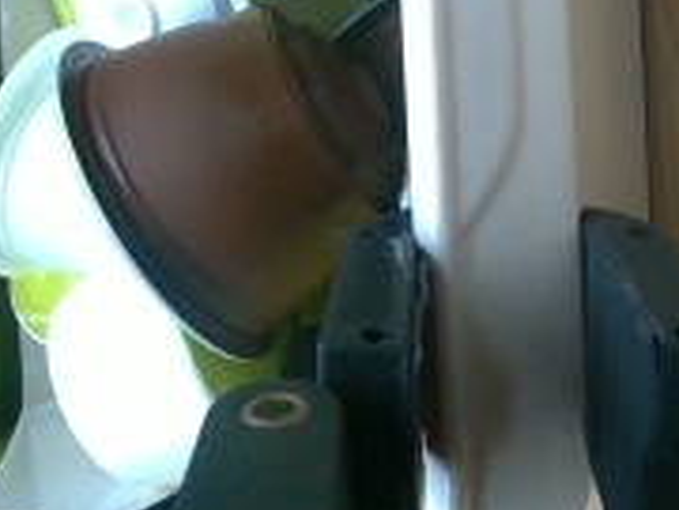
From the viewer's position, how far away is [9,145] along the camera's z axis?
0.142 metres

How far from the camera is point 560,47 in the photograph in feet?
0.281

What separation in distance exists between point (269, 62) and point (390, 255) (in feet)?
0.086

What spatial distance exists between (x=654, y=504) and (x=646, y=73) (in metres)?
0.089

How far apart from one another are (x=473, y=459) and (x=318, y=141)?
3.9cm

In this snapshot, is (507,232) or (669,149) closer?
(507,232)

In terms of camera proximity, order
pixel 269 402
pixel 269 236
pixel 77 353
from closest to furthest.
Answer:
pixel 269 402 < pixel 269 236 < pixel 77 353

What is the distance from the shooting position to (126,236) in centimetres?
9.1

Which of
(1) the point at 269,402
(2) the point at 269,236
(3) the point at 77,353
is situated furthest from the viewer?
(3) the point at 77,353

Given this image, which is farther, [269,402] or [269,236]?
[269,236]

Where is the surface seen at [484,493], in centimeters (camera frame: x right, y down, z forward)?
(1.6, 2.5, 8.7)

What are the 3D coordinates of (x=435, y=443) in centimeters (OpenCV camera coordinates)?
(1.1, 2.0, 8.7)

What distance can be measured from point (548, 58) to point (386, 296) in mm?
31

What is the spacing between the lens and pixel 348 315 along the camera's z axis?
0.079 m

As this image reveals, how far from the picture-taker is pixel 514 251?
3.41 inches

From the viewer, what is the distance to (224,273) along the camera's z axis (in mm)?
94

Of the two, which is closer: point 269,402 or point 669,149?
point 269,402

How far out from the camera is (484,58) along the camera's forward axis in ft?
0.275

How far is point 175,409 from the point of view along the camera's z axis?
0.105 meters

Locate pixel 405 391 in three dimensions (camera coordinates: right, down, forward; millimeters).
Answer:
(6, 12, 74)

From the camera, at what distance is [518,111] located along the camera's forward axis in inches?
3.36
